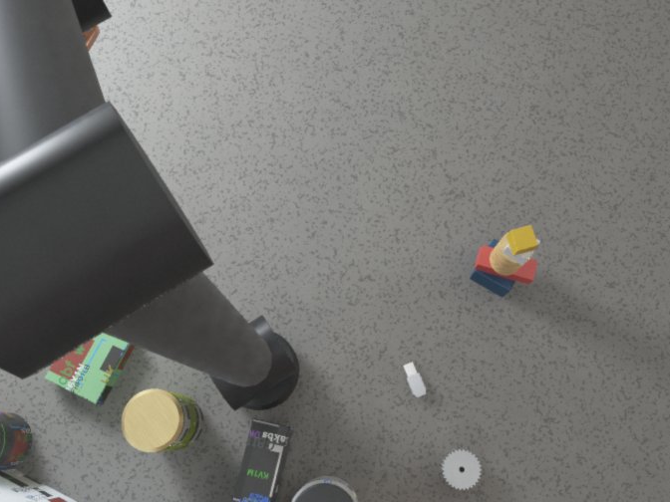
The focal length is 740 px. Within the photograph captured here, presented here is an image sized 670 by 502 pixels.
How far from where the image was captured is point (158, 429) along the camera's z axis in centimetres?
79.1

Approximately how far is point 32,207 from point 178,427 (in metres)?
0.583

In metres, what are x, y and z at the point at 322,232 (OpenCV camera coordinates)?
(-0.016, -0.024, 0.967)

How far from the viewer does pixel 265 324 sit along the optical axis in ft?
2.602

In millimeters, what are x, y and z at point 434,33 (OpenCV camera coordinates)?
(139, -304, 1034)

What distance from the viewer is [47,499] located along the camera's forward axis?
2.756ft

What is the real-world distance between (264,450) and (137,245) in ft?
1.995

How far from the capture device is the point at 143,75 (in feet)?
3.364

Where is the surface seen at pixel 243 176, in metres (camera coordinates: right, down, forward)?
(-0.121, -0.098, 0.987)

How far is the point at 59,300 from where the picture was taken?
25.4cm

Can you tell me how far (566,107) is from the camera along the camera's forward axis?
1004 mm

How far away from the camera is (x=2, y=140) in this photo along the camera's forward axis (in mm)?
290

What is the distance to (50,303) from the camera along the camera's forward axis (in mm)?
253

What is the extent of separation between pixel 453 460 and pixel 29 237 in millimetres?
717

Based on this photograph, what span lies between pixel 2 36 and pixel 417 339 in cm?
67.2

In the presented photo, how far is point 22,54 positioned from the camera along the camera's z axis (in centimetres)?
33.0
